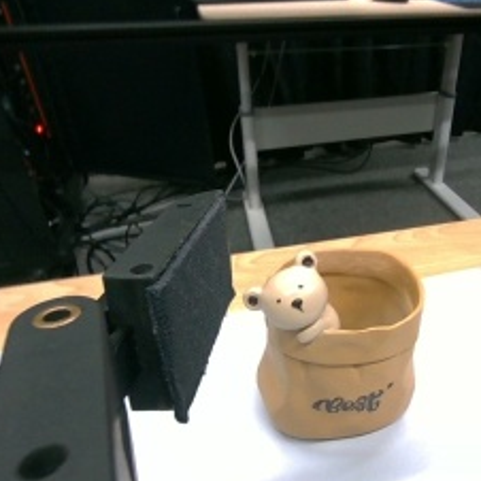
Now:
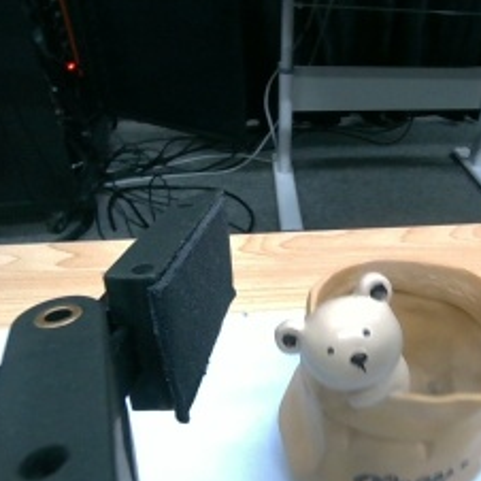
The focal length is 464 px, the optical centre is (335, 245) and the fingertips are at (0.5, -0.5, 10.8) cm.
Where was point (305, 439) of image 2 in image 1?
[276, 384]
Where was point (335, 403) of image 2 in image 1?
[289, 343]
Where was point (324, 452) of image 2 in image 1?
[289, 385]
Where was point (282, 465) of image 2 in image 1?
[264, 415]
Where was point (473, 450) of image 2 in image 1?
[395, 373]
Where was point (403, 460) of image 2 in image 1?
[344, 384]
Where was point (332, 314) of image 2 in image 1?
[278, 280]
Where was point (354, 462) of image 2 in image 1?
[311, 391]
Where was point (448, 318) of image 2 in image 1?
[376, 290]
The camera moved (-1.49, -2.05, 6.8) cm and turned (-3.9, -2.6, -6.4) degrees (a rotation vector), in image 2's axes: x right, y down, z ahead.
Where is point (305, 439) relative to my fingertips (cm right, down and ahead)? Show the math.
In image 1: (276, 384)
Lens distortion: small
With the camera's turn undone = (276, 384) rotated by (3.9, 2.6, 6.4) degrees = (285, 344)
Shift in y = 344 - 439 = -95 px
Pixels from centre = 344 - 245 = 99 px
Depth = (focal length * move down - pixels from centre * move ahead) / shift = (464 * (-2.05) - 99 * 6.8) / (-95) = (-951.2 - 673.2) / (-95) = -1624.4 / (-95) = 17.1 cm
Right of the camera = (x - centre x) * depth / focal length = (305 - 335) * 17.1 / 464 = -1.1 cm
Down from the camera = (y - centre y) * depth / focal length = (439 - 245) * 17.1 / 464 = 7.1 cm
Offset = (right, down, depth) - fingertips = (-1.1, 7.1, 17.1) - (0.5, -0.5, 10.8) = (-1.6, 7.6, 6.3) cm
Between the fingers? no
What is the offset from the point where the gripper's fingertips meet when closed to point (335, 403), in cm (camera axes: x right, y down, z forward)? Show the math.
In image 1: (289, 343)
Lens distortion: small
With the camera's turn undone = (289, 343) rotated by (3.9, 2.6, 6.4) degrees = (302, 306)
Shift in y = 306 - 403 = -97 px
Pixels from centre = 306 - 245 = 61 px
Depth = (focal length * move down - pixels from centre * move ahead) / shift = (464 * (-2.05) - 61 * 6.8) / (-97) = (-951.2 - 414.8) / (-97) = -1366 / (-97) = 14.1 cm
Right of the camera = (x - centre x) * depth / focal length = (335 - 335) * 14.1 / 464 = 0.0 cm
Down from the camera = (y - centre y) * depth / focal length = (403 - 245) * 14.1 / 464 = 4.8 cm
Offset = (right, down, depth) - fingertips = (0.0, 4.8, 14.1) - (0.5, -0.5, 10.8) = (-0.5, 5.3, 3.3) cm
Between the fingers? no
